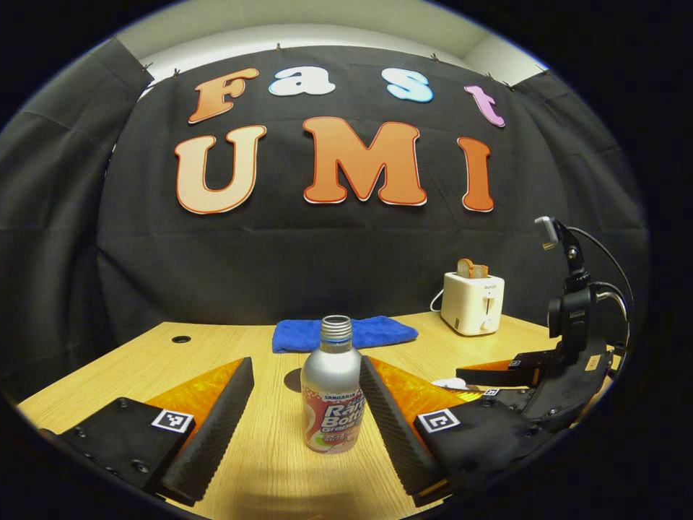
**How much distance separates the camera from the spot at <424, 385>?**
106 millimeters

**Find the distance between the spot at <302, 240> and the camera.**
614 millimeters

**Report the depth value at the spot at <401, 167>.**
625 millimeters

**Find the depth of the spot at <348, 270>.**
653 millimeters

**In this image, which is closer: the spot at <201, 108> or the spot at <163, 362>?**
The spot at <163, 362>

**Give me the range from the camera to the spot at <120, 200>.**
468 millimeters

